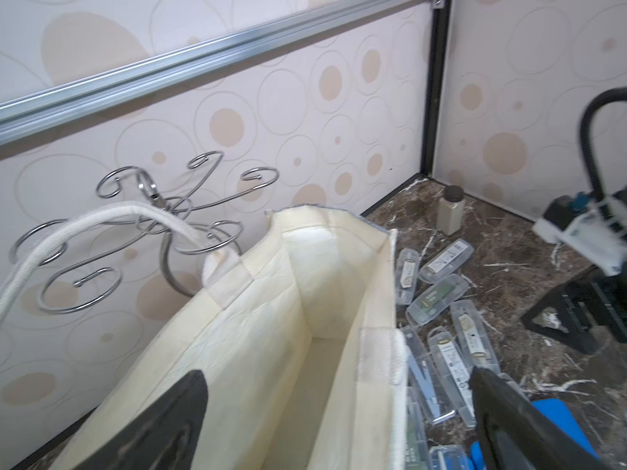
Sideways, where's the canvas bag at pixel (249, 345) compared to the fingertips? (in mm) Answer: It comes to 99mm left.
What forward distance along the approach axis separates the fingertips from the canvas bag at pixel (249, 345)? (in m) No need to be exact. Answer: Approx. 0.15m.
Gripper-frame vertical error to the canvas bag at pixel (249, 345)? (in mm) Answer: Move the gripper 151mm down.
